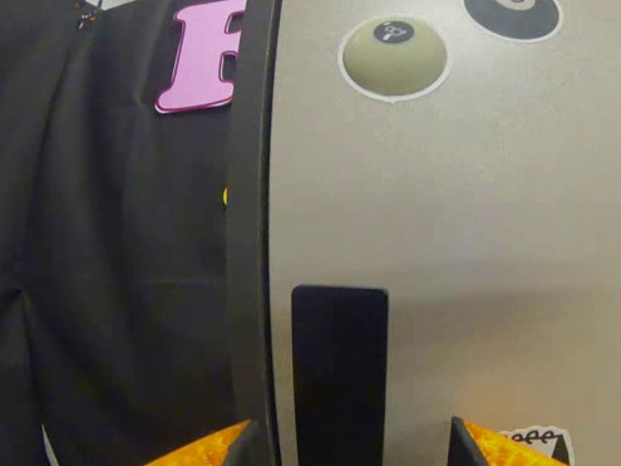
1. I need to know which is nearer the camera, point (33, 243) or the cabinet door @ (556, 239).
the cabinet door @ (556, 239)
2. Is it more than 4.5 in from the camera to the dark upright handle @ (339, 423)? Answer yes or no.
yes
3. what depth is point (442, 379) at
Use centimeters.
14.0 cm
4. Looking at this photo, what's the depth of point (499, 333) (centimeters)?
13.5 cm
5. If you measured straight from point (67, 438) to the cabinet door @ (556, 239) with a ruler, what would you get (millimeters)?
917 mm
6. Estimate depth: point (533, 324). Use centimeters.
13.1 cm
